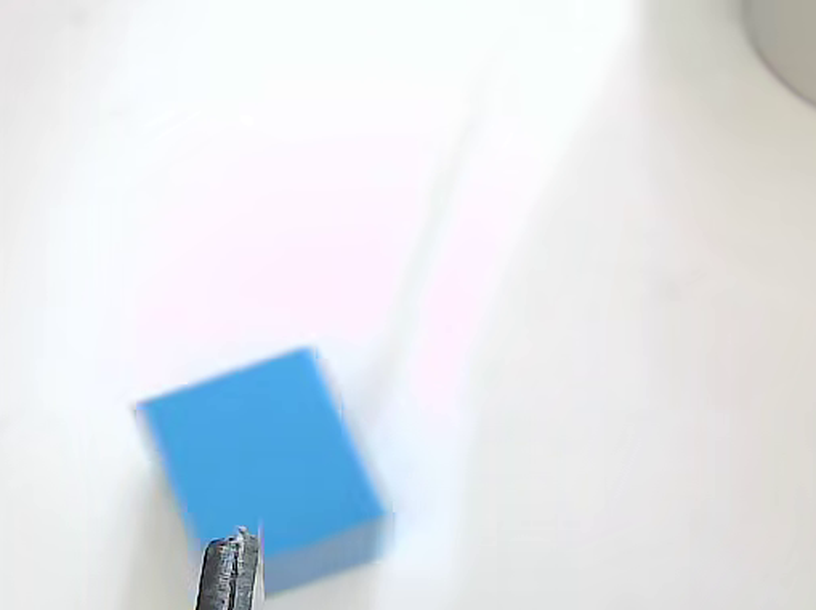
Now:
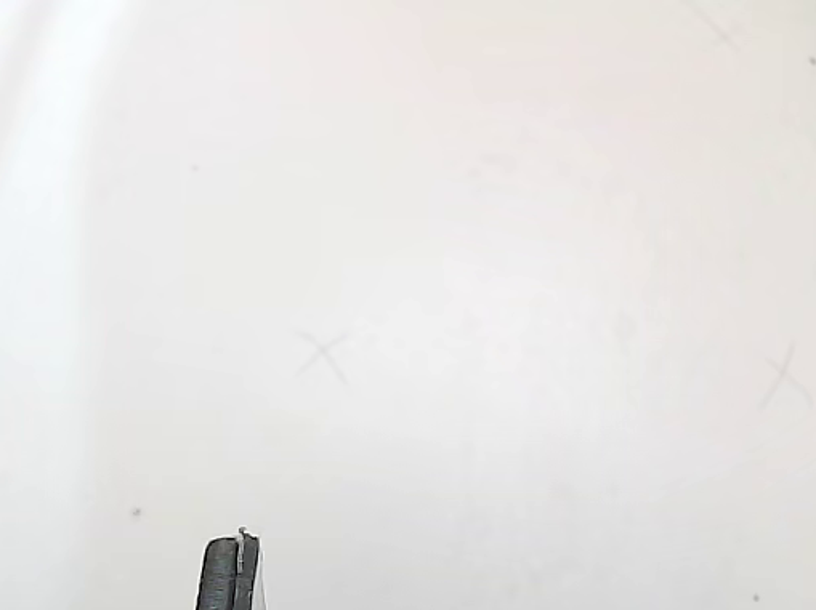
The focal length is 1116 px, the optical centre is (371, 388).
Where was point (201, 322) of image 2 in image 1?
[530, 560]
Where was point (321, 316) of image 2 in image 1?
[612, 574]
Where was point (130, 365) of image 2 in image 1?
[475, 581]
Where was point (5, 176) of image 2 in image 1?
[396, 396]
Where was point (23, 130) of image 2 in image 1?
[414, 357]
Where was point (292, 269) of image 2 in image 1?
[600, 534]
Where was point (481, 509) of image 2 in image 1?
out of view
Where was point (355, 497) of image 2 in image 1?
out of view
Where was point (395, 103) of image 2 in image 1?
[694, 412]
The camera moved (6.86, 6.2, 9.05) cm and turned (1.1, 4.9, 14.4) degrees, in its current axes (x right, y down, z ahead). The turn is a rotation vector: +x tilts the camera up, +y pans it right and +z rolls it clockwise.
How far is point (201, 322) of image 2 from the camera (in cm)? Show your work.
Same point in image 1: (530, 560)
Lens distortion: small
Without the rotation = (530, 560) rotated by (-1.1, -4.9, -14.4) degrees = (475, 547)
Disparity in x = 475 − 201 = 274 px
Pixels from centre = 475 − 371 = 104 px
Depth = (focal length × move right − pixels from centre × move ahead) / disparity = (1116 × 6.86 − 104 × 9.05) / 274 = (7655.76 − 941.2) / 274 = 6714.56 / 274 = 24.5 cm
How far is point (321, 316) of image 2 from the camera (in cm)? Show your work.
Same point in image 1: (612, 574)
Lens distortion: too large to triangulate
Depth by eye ≈ 24.0 cm
